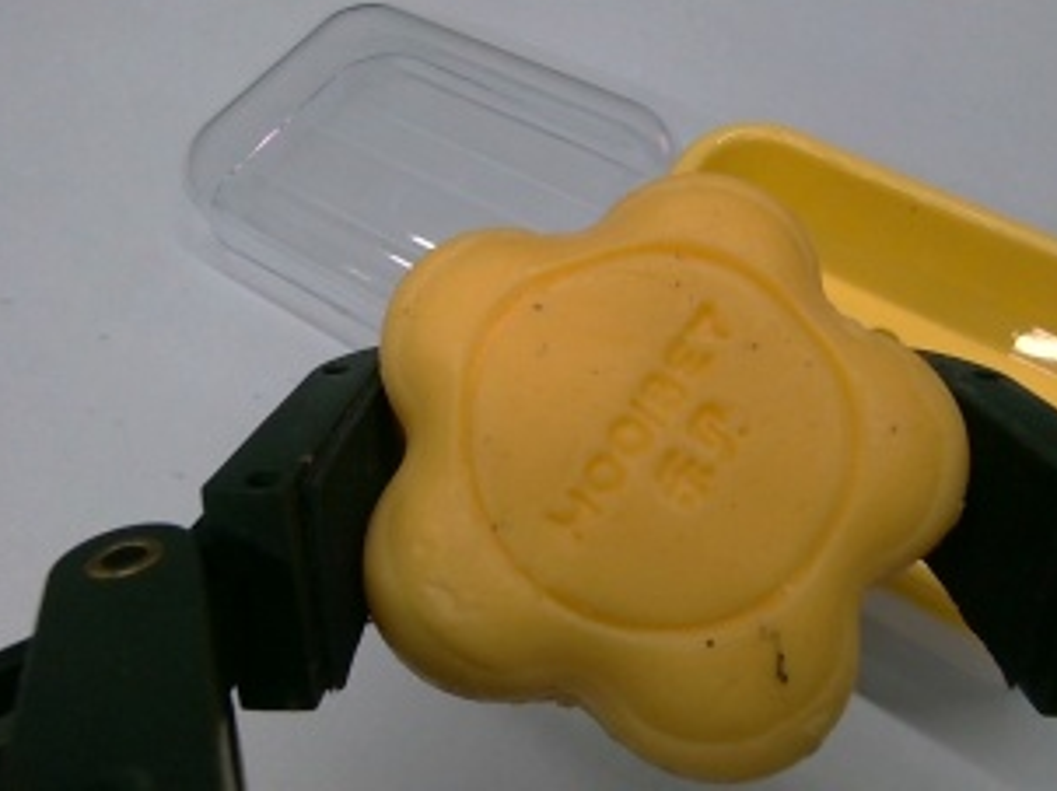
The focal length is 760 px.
> Give me the width of the flower-shaped yellow soap bar at pixel (684, 453), please.
5.6 centimeters
> Along the viewing direction, how far away is the flower-shaped yellow soap bar at pixel (684, 453)?
6.9 centimeters
